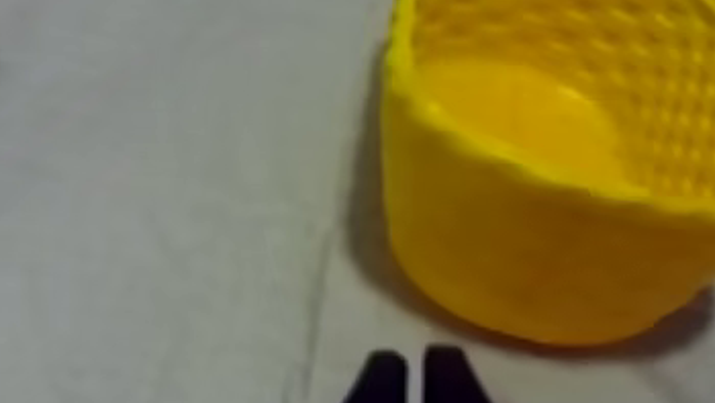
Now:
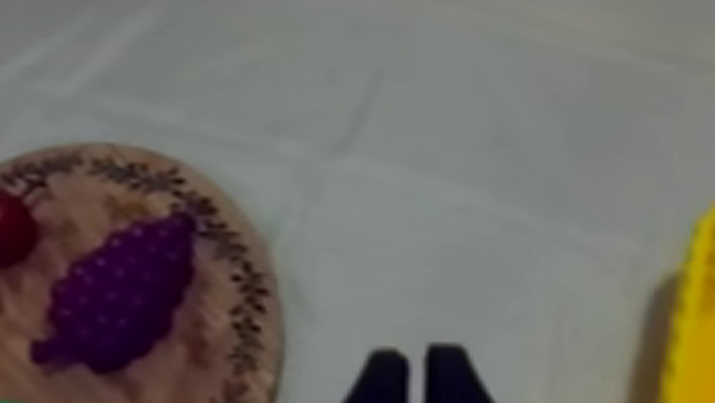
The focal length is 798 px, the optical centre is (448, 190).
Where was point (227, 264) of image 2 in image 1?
out of view
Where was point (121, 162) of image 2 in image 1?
out of view
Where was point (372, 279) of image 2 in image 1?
[69, 35]
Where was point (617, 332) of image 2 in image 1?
[342, 78]
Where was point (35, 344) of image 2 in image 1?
out of view
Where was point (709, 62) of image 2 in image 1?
out of view
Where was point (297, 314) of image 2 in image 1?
out of view
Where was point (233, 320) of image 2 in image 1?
out of view
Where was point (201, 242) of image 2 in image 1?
out of view
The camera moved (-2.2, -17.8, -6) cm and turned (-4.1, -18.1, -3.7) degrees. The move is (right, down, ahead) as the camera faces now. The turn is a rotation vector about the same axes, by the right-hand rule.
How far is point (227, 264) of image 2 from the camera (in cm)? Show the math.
In image 1: out of view, so can't triangulate
Depth by eye ~ 47.6 cm
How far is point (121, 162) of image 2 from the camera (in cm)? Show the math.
In image 1: out of view, so can't triangulate
Depth by eye ~ 51.9 cm
